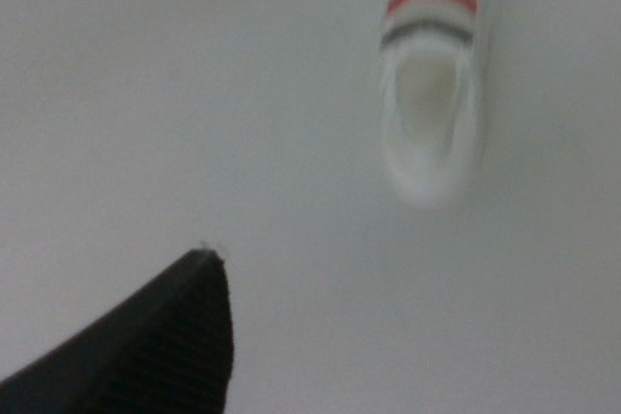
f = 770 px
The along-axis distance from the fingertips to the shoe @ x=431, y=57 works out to nine inches.
